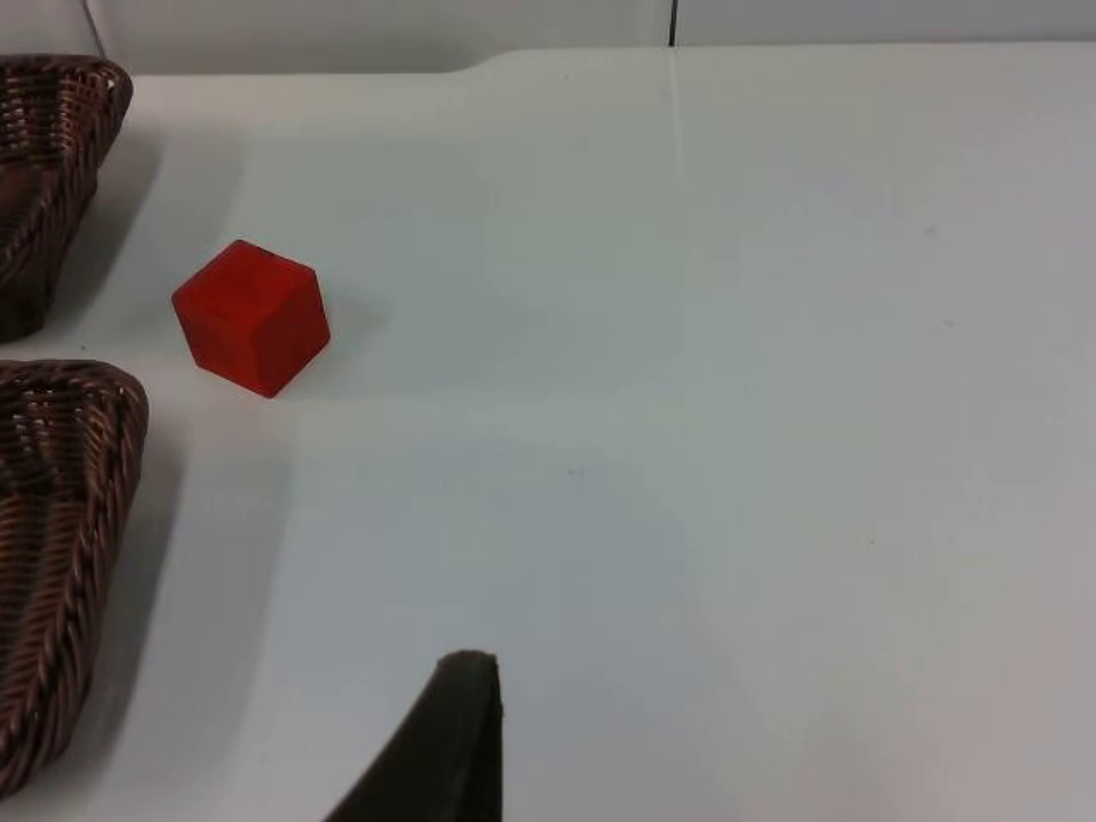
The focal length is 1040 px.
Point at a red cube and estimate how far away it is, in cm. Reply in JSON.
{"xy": [252, 321], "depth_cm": 49.2}
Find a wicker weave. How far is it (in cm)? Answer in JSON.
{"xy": [74, 418], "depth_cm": 45.3}
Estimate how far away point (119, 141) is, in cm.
66.7
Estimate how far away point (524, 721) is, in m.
0.410
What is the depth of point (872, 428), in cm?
50.3
